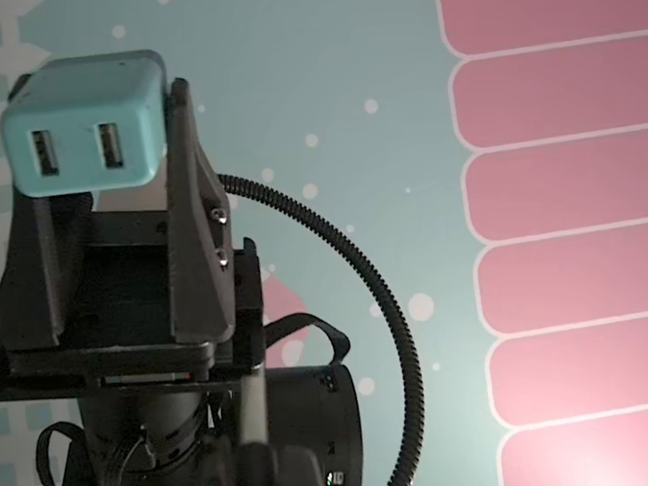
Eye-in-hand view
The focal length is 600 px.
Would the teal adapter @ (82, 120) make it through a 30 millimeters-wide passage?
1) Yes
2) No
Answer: 2
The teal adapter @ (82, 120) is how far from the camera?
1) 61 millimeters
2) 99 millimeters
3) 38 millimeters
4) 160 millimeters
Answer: 4
